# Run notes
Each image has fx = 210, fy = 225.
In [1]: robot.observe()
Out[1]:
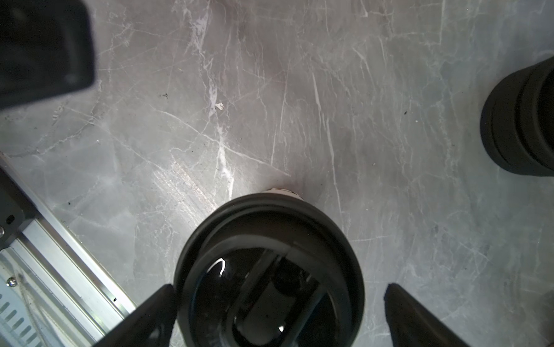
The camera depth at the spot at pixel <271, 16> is 19.3cm.
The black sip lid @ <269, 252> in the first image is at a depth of 8.1cm.
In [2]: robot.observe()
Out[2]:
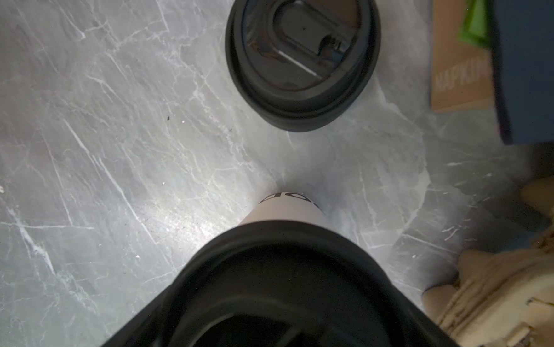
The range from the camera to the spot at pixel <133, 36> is 16.9cm.
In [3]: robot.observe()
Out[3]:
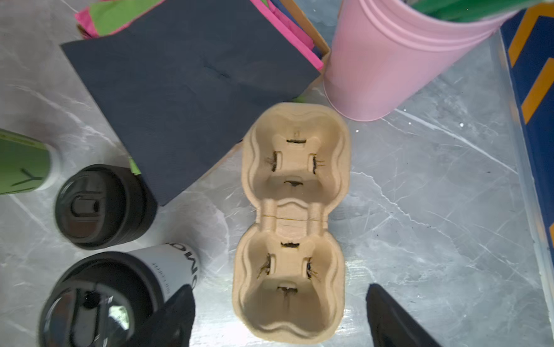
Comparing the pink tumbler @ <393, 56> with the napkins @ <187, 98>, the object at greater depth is the napkins.
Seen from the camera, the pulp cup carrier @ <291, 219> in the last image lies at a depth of 20.2cm.
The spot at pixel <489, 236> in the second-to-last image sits 16.9cm from the camera.
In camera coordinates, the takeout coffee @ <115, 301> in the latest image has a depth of 14.8cm.
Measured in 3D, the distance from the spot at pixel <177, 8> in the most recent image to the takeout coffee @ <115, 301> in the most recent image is 28.2cm.
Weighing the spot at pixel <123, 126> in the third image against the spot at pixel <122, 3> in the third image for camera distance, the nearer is the spot at pixel <123, 126> in the third image.
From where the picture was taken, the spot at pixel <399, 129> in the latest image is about 26.9cm away.
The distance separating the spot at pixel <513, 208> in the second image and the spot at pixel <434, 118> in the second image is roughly 9.3cm.
